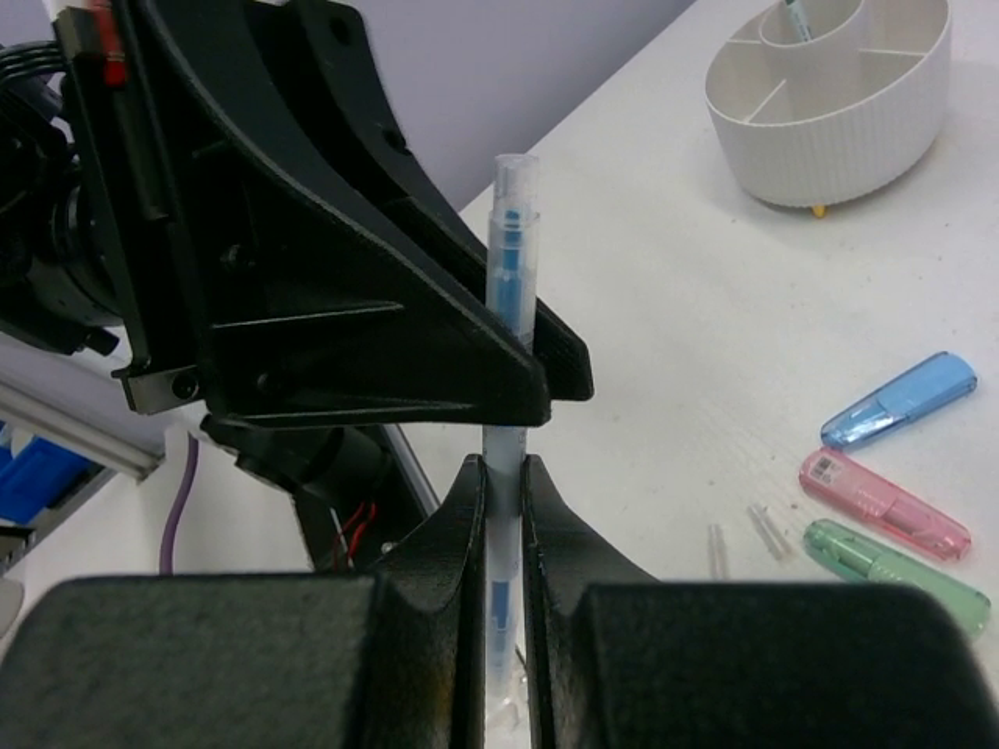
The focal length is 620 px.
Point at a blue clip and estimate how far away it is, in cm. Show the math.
Pixel: (938, 381)
Edge pixels: (886, 384), (906, 423)
Size in pixels = sqrt((906 - 886)^2 + (423 - 384)^2) = 44 px
True size: about 2.4 cm
Distance from the camera = focal length * true size / size in pixels = 620 * 2.4 / 44 = 33.8 cm
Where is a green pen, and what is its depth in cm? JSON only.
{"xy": [851, 554], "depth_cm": 31.7}
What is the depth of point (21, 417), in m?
0.623
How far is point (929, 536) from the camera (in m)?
0.305
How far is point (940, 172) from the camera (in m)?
0.417
